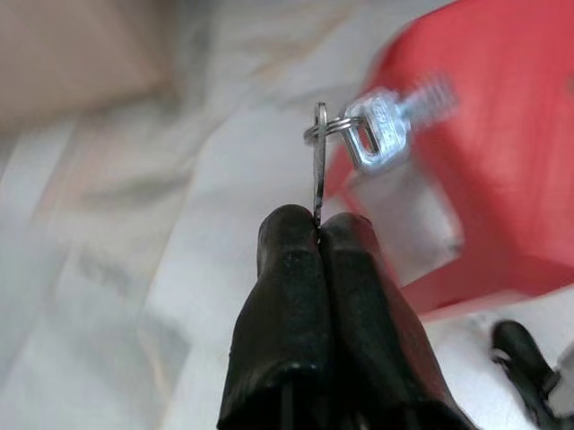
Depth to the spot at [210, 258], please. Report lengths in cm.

Looks like 71.2 cm.

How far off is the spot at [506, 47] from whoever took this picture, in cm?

Depth: 30.1 cm.

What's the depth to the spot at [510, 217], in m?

About 0.265 m.

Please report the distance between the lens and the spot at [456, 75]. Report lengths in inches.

Its depth is about 11.7 in.

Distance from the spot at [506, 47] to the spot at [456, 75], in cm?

Just about 5.0 cm.

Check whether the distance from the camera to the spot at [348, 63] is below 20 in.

Nope.

